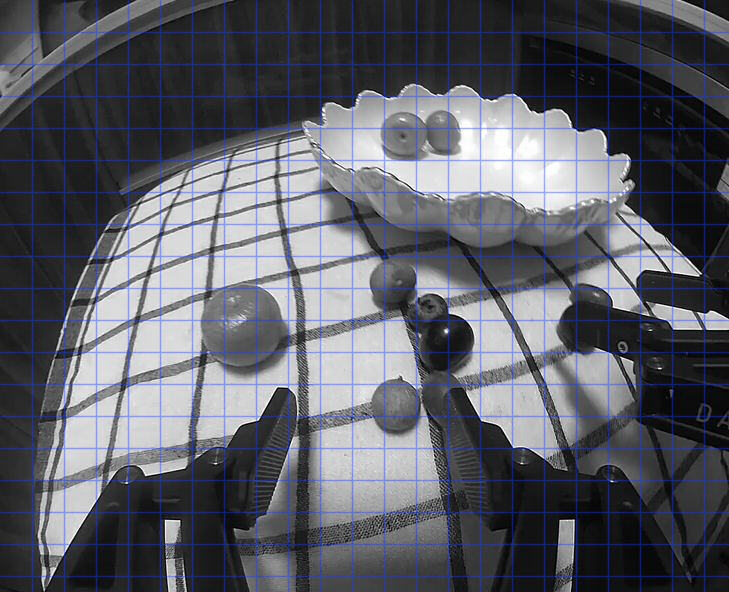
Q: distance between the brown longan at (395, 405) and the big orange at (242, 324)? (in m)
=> 0.081m
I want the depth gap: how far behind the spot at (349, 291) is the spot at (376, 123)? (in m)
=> 0.119m
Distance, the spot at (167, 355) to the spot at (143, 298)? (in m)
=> 0.068m
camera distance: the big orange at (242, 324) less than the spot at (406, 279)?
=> yes
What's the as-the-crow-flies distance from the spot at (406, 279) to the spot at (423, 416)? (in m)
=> 0.075m
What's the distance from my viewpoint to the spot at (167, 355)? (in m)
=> 0.169m
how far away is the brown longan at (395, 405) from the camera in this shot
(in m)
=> 0.127m
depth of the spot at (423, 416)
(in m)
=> 0.139m
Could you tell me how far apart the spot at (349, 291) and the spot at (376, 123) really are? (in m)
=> 0.222m
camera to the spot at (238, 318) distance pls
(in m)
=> 0.147m
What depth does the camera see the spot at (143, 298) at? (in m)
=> 0.204m
